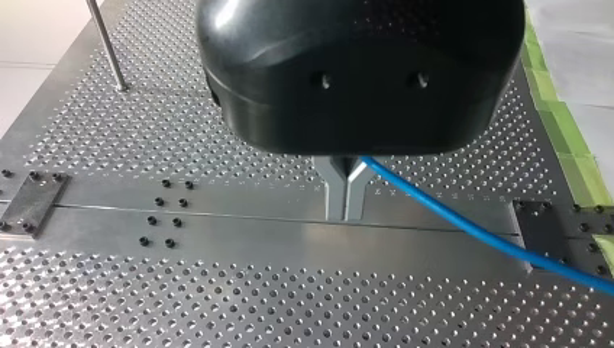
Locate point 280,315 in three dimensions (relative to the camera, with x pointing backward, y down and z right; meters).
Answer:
(-0.462, 0.134, -0.033)

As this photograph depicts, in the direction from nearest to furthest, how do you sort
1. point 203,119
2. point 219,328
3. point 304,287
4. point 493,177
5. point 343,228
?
point 219,328 < point 304,287 < point 343,228 < point 493,177 < point 203,119

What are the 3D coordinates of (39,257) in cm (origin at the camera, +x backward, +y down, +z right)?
(-50.1, 7.9, -30.9)

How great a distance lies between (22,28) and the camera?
172.4cm

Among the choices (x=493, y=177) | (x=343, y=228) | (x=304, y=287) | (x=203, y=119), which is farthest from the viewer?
(x=203, y=119)

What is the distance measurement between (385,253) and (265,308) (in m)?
0.153

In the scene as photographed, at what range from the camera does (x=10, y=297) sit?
46.8 centimetres

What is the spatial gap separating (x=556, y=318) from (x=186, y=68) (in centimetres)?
64.0

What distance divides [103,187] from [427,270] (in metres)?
0.417

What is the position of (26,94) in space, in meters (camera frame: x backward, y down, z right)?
(-1.741, -0.366, -1.126)

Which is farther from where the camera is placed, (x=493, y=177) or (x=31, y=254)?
(x=493, y=177)

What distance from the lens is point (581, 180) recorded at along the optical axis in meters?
0.594

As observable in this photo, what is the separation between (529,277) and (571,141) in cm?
25.9

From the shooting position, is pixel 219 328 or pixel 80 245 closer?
pixel 219 328

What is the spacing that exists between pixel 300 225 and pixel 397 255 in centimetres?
12.1

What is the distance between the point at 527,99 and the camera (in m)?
0.706

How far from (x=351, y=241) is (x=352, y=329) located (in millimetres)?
108

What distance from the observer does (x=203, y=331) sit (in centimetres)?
45.0

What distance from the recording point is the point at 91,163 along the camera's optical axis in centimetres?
59.8

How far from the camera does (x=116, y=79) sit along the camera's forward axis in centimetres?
68.7

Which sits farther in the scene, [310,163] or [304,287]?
[310,163]

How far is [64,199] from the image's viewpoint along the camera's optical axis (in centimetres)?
55.6

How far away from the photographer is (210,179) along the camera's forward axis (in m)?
0.583
